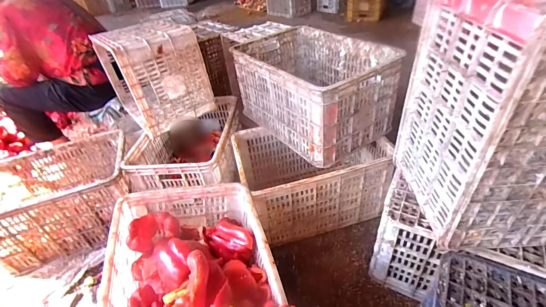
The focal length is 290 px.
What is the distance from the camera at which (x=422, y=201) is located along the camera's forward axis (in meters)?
0.717

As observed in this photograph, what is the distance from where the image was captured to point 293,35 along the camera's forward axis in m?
1.228

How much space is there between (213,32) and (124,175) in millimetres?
880

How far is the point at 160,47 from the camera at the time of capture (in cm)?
99.9

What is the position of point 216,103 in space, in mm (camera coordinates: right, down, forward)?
(-266, -240, 1370)

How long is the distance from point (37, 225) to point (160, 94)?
2.036 ft

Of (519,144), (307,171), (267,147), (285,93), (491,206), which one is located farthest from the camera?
(307,171)

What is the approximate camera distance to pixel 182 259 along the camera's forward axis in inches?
26.36

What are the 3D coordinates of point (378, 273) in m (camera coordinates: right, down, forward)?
(0.328, 0.371, 0.893)

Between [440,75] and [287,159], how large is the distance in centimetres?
78.1

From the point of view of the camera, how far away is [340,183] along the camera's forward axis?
0.940 meters

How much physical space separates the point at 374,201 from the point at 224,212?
557 millimetres

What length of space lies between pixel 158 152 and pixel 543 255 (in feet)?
4.289

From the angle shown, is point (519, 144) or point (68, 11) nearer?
point (519, 144)

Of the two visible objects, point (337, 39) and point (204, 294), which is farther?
point (337, 39)

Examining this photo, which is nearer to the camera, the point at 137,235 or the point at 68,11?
the point at 137,235

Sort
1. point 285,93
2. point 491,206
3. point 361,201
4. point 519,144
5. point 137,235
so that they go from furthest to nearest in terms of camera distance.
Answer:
point 361,201 > point 285,93 > point 137,235 > point 491,206 > point 519,144

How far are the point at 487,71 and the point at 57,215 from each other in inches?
50.64

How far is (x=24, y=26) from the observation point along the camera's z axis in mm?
1270

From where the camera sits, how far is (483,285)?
1.949 feet

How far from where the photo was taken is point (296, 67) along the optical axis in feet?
4.275

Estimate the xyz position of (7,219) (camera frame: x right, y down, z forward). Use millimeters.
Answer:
(-871, 218, 956)

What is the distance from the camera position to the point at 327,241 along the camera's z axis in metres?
1.042
